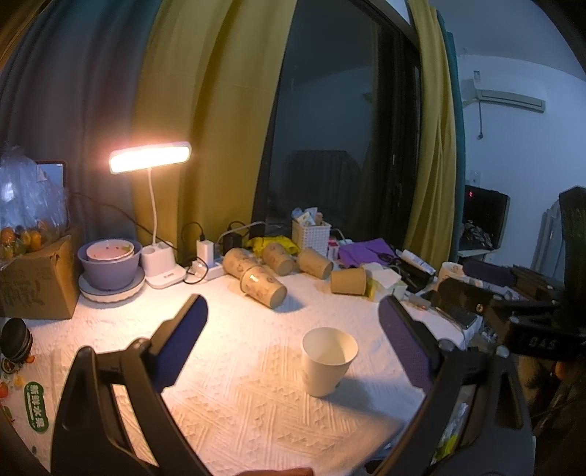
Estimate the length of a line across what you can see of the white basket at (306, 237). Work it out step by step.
Real size ≈ 12.0 cm
Edge pixels: (292, 237), (328, 239)
Size in pixels = √((328 - 292)² + (239 - 237)²) = 36 px
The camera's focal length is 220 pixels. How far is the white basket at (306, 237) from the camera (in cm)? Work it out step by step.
Distance = focal length × real size / size in pixels = 220 × 12.0 / 36 = 73.3 cm
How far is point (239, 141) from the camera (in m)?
0.545
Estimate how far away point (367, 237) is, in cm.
135.3
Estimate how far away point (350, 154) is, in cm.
107.5
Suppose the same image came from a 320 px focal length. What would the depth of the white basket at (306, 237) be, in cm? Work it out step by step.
Distance = focal length × real size / size in pixels = 320 × 12.0 / 36 = 106.7 cm
